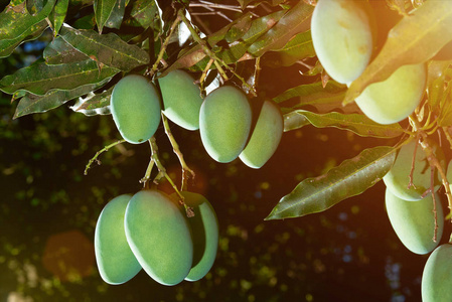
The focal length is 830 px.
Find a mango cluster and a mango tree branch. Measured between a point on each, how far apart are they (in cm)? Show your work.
Mango cluster: at (199, 114), depth: about 96.0 cm
Mango tree branch: at (178, 154), depth: about 99.9 cm
Gap in the image plane: about 5.3 cm
Depth gap = 99.9 - 96.0 = 3.9 cm
Total distance = sqrt(gap in the image plane^2 + depth gap^2) = sqrt(5.3^2 + 3.9^2) = 6.6 cm
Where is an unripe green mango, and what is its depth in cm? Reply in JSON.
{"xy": [159, 237], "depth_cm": 93.1}
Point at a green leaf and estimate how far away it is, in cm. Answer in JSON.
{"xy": [335, 184], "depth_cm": 100.9}
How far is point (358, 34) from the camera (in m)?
0.74
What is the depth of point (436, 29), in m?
0.74
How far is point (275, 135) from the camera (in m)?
0.98
